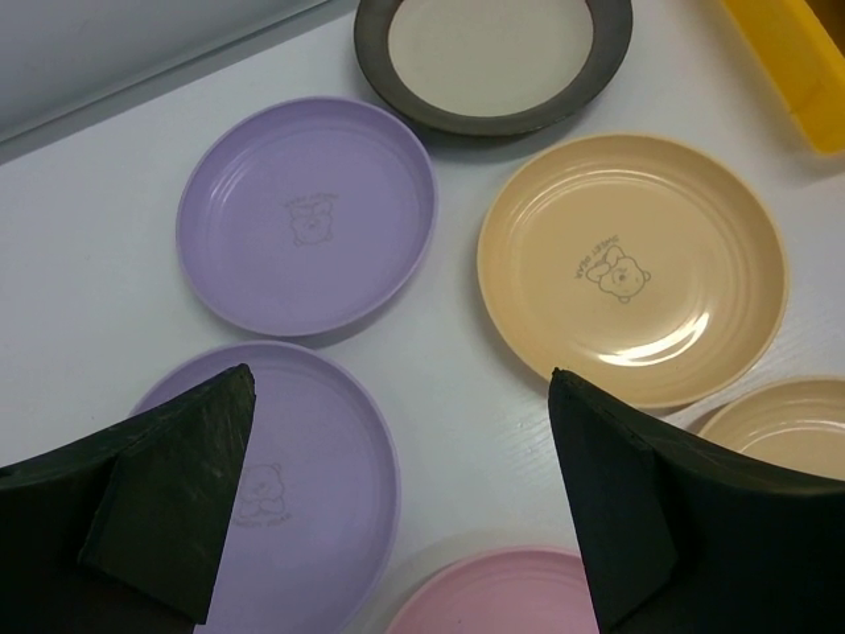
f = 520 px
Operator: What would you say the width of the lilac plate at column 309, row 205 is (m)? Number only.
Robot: 0.197
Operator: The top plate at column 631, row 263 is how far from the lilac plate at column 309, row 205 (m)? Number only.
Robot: 0.244
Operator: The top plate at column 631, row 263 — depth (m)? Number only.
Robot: 0.364
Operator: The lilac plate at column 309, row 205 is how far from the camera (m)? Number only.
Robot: 0.402
